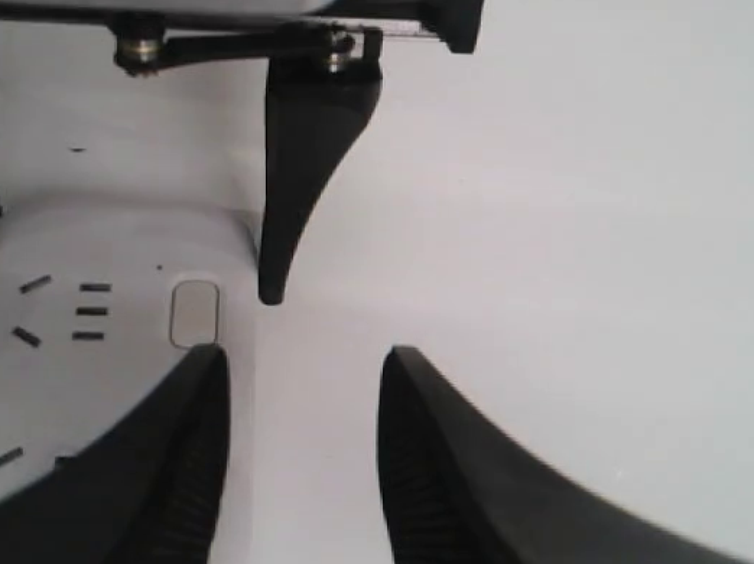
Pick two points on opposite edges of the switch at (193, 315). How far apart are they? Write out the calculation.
Actual size ≈ 1.2 cm
Edge pixels: (171, 315), (218, 315)
Size in pixels = 218 - 171 = 47 px
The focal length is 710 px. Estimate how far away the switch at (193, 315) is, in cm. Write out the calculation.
Depth = focal length * actual size / size in pixels = 710 * 1.2 / 47 = 18.1 cm
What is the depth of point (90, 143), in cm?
23.2
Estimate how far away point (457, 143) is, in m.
0.246
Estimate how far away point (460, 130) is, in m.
0.249
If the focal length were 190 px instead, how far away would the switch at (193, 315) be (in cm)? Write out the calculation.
Depth = focal length * actual size / size in pixels = 190 * 1.2 / 47 = 4.9 cm
